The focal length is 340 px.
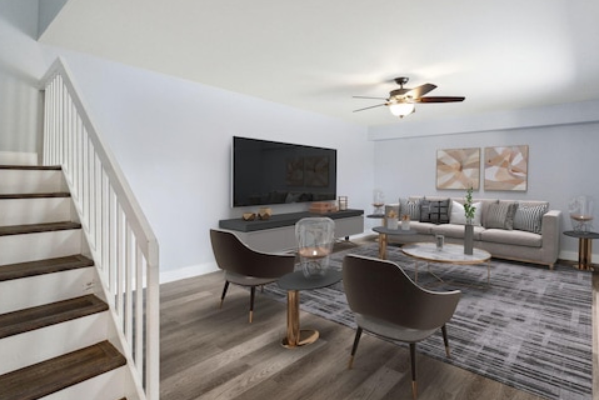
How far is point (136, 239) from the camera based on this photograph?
55.4 inches

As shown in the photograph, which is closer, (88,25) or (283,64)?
(88,25)

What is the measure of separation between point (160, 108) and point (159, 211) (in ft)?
3.94

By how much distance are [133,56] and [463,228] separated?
5204 mm

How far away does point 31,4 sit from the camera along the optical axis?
2.90 metres

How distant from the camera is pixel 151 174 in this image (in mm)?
3771

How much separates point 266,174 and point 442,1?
3.22 metres

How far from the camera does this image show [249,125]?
4.90m

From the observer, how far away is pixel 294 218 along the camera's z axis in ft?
16.4

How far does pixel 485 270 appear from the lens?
15.5 ft

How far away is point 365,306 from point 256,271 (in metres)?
1.05

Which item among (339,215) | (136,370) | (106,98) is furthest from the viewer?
(339,215)

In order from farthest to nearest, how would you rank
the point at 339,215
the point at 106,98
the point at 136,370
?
the point at 339,215 → the point at 106,98 → the point at 136,370

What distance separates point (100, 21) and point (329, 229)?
2483 millimetres

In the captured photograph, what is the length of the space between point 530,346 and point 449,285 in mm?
1363

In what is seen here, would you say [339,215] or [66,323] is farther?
[339,215]

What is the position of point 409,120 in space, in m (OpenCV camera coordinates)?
(2.18, -1.60, 6.86)

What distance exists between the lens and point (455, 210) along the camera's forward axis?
605 centimetres

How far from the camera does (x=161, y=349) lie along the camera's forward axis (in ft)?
8.01

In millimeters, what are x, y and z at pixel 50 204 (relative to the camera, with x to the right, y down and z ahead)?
(-1634, 26, 2150)

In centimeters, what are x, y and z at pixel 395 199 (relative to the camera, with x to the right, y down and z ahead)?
(206, -3, 748)

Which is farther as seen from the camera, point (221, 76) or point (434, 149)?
point (434, 149)

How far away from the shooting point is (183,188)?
408 cm
